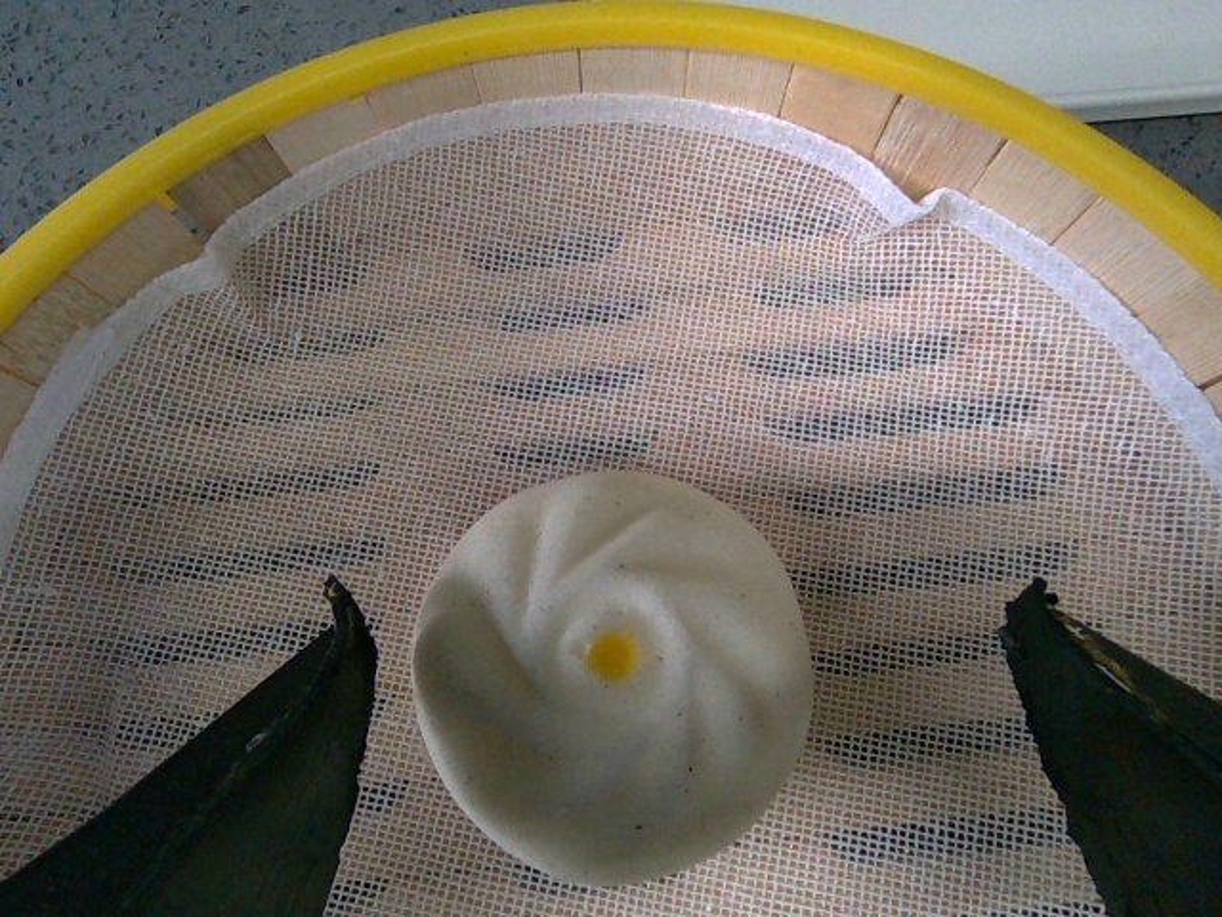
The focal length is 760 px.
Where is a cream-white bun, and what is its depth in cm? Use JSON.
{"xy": [613, 654], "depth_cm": 9.0}
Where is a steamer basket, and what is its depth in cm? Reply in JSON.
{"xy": [919, 807], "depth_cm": 11.7}
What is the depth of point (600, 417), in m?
0.136
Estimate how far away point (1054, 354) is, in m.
0.125
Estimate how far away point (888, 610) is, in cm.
12.5
